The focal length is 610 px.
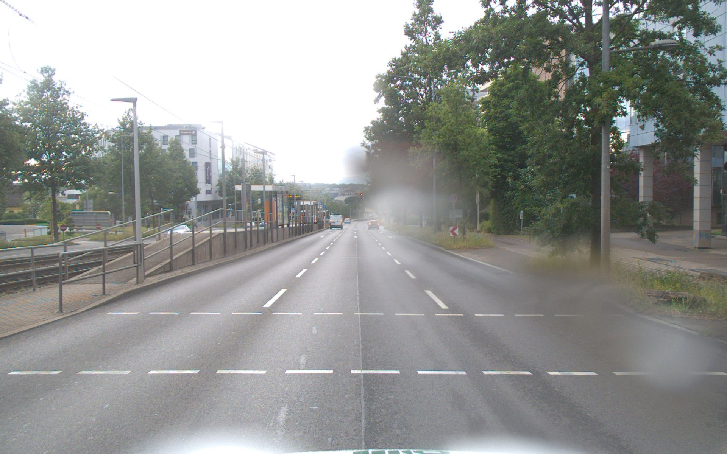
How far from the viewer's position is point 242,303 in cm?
1166

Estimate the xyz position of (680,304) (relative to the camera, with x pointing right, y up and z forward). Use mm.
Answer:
(5562, -1389, 10938)

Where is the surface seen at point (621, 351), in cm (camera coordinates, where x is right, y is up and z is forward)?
(308, -150, 749)

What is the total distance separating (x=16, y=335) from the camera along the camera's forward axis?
842 centimetres

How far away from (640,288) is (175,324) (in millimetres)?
8998

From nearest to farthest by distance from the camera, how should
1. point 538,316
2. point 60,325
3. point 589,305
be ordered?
point 60,325
point 538,316
point 589,305

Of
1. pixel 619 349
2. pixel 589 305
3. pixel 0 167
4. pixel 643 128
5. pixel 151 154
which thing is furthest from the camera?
pixel 151 154

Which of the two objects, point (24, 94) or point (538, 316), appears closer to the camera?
point (538, 316)

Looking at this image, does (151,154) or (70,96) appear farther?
(151,154)

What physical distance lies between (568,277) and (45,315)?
37.5ft

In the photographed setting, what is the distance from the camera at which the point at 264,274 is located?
17685mm

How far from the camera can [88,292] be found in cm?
1248

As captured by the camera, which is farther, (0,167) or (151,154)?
(151,154)

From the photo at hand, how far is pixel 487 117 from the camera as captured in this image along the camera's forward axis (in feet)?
172

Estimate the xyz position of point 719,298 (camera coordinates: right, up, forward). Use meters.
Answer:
(6.82, -1.39, 11.90)

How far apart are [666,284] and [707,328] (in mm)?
4088

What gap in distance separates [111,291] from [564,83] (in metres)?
13.0

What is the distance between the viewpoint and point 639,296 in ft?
37.9

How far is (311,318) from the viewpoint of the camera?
33.2ft

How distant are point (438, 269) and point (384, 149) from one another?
2589 centimetres

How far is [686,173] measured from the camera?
14027mm

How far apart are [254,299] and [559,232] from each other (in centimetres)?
811

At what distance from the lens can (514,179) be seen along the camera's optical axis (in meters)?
48.7
